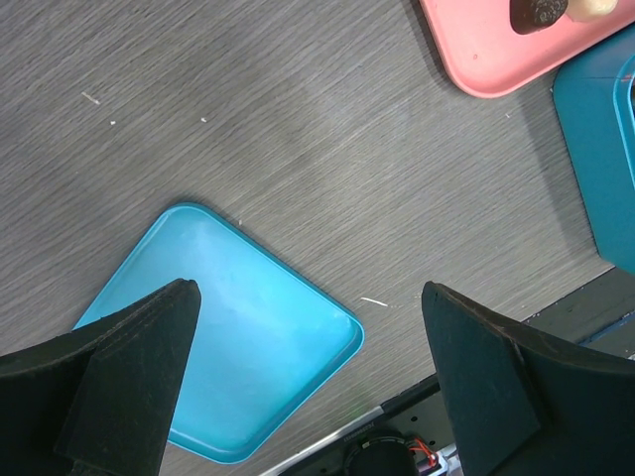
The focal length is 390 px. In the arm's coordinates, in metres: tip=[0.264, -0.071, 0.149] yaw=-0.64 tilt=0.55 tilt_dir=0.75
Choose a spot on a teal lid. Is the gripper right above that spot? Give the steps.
Teal lid: pixel (229, 337)
Where the gripper would land: (289, 202)
Offset right in the picture ≈ -0.050 m
Offset up in the picture ≈ -0.109 m
Picture right, in the arm's axes = (cos(yaw), sin(yaw)) = (cos(-0.64), sin(-0.64)) = (0.802, -0.597)
Picture up, in the arm's axes = (-sin(yaw), cos(yaw)) = (0.597, 0.802)
Move = offset right × picture right + offset up × picture up = -0.050 × (0.802, -0.597) + (-0.109) × (0.597, 0.802) = (-0.105, -0.058) m
Target = tip + move = (0.264, -0.071) + (-0.105, -0.058) = (0.159, -0.129) m
Distance to move = √((-0.105)² + (-0.058)²) = 0.120 m
Lined up (within 0.02 m)? 0.120 ≥ 0.02, so no
